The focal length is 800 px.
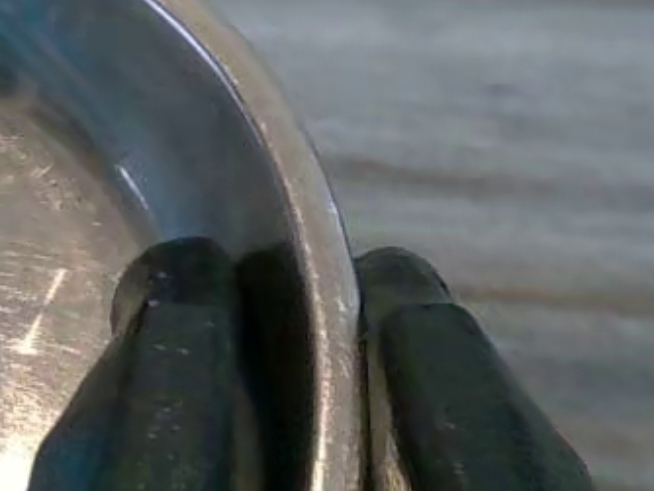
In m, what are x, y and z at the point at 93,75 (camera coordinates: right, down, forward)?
(-0.037, -0.027, 0.123)

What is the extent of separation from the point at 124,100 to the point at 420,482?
81 millimetres

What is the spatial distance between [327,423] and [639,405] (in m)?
0.083

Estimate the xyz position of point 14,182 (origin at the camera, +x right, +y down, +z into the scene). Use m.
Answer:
(-0.054, -0.011, 0.132)

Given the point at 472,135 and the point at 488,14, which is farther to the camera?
the point at 488,14

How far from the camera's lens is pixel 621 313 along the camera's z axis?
155 millimetres

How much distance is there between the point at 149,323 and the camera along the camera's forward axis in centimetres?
7.1

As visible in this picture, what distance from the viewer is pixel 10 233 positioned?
0.127m

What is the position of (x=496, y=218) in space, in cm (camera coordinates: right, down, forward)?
(3.5, -0.6, 17.3)

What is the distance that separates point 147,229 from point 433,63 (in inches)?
4.84

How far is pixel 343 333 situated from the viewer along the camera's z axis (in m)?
0.079

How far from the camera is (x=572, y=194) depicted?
0.596 feet

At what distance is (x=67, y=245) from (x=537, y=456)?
3.39 inches

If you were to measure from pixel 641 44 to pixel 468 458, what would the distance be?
209 mm

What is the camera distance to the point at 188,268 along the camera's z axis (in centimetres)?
8.2

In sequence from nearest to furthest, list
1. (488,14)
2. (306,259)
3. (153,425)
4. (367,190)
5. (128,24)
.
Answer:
(153,425) < (306,259) < (128,24) < (367,190) < (488,14)

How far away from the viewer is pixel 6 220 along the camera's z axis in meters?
0.129

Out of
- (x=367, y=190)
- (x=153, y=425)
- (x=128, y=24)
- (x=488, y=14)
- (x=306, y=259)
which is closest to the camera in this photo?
(x=153, y=425)

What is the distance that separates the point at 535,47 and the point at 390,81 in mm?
49

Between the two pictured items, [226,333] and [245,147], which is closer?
[226,333]

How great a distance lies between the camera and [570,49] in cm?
23.6

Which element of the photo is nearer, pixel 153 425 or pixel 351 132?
pixel 153 425

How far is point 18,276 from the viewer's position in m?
0.123
